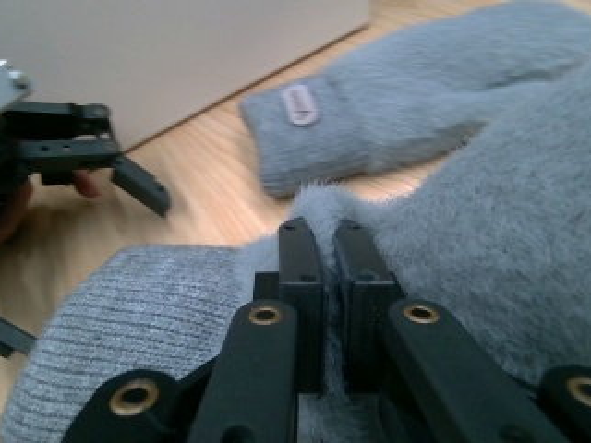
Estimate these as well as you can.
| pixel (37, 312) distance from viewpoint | 8.7 inches. |
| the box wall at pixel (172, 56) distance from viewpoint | 10.8 inches. |
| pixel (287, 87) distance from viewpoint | 9.7 inches. |
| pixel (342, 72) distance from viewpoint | 9.5 inches. |
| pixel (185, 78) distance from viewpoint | 11.3 inches. |
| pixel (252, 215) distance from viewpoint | 9.2 inches. |
